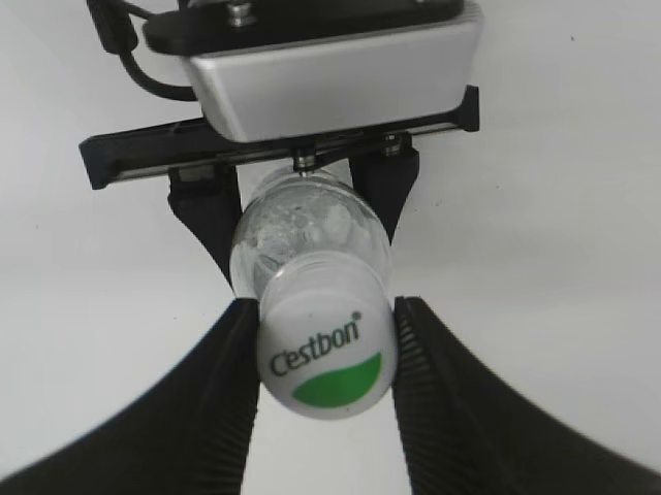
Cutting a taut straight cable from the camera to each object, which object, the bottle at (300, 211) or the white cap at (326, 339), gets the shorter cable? the white cap
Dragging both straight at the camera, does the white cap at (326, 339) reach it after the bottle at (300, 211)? no
